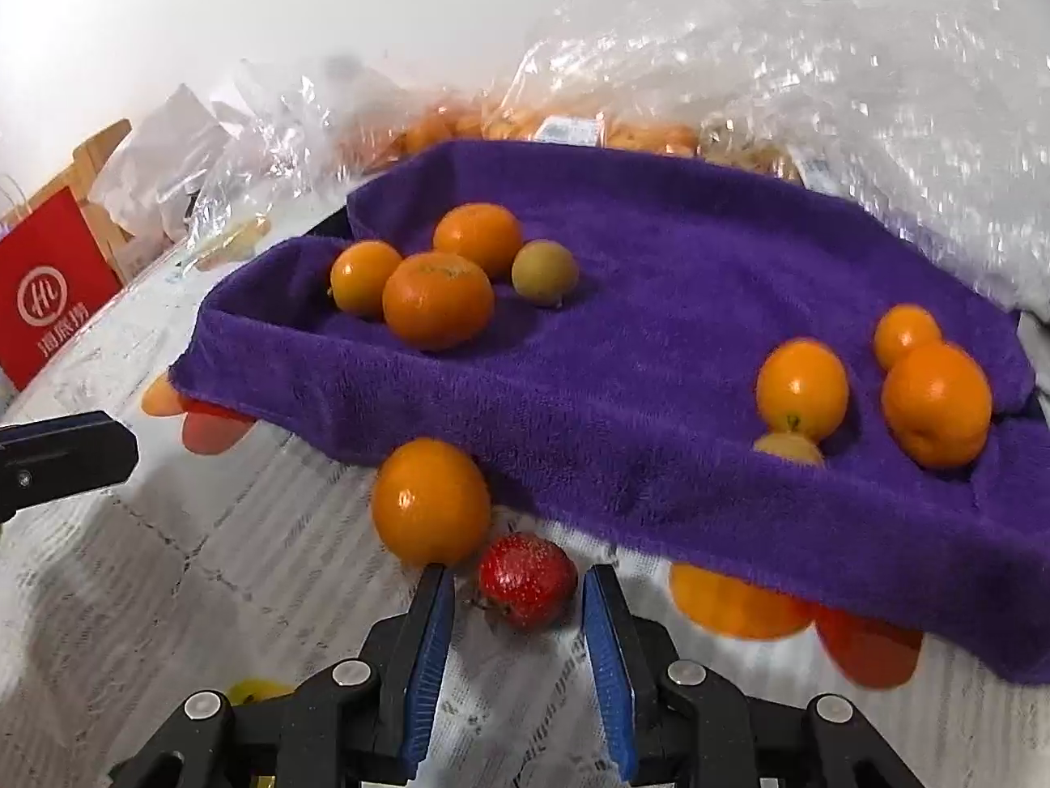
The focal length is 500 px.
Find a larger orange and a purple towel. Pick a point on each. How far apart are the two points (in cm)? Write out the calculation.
Larger orange: pixel (429, 505), depth ≈ 12.0 cm
Purple towel: pixel (610, 414), depth ≈ 11.7 cm
Offset across the image ≈ 4.8 cm
Depth offset = 12.0 - 11.7 = 0.3 cm
Straight-line distance = √(offset across the image² + depth offset²) = √(4.8² + 0.3²) = 4.8 cm
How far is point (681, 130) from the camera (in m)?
0.287
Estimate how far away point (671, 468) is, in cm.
11.4
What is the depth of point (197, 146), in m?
0.404
